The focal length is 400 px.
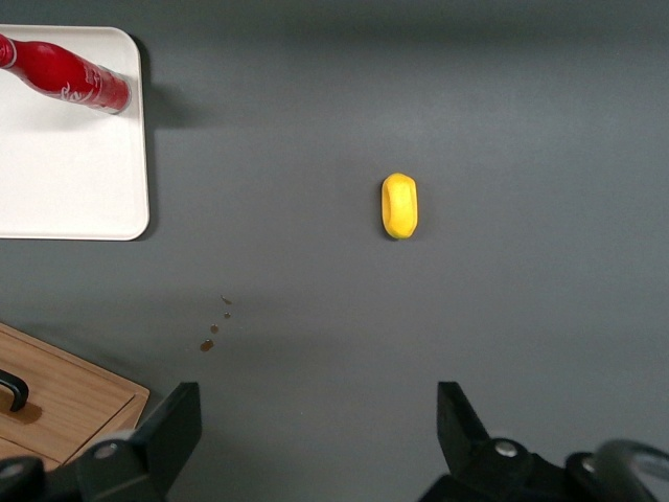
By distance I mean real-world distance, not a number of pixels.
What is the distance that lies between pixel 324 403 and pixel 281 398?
0.203ft

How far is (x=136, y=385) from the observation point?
0.568 m

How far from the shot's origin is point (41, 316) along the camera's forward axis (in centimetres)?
55.6

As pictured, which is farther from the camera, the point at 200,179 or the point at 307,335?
the point at 307,335

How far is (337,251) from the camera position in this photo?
54.2cm

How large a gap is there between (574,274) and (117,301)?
630 millimetres

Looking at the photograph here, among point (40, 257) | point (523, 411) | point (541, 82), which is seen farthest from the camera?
point (523, 411)

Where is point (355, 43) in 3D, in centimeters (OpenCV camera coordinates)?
(2.1, -25.9, 49.9)

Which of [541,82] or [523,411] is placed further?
[523,411]

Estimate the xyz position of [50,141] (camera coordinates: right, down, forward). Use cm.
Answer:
(-37.5, -14.3, 51.8)

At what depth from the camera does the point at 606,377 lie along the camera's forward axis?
573mm

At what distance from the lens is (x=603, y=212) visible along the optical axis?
534 mm

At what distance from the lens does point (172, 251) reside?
1.778ft

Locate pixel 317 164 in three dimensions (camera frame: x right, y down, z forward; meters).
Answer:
(-0.029, -0.113, 0.523)

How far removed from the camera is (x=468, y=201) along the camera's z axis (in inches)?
20.91

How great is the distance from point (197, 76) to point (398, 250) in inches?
13.46

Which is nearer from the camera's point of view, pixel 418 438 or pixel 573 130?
pixel 573 130

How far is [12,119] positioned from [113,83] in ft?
0.532

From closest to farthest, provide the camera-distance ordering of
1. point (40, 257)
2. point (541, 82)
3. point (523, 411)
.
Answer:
1. point (541, 82)
2. point (40, 257)
3. point (523, 411)

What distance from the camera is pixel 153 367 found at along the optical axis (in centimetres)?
57.0

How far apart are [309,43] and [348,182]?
0.178 m

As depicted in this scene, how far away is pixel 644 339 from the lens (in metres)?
0.564

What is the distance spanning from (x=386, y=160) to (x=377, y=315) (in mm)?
209
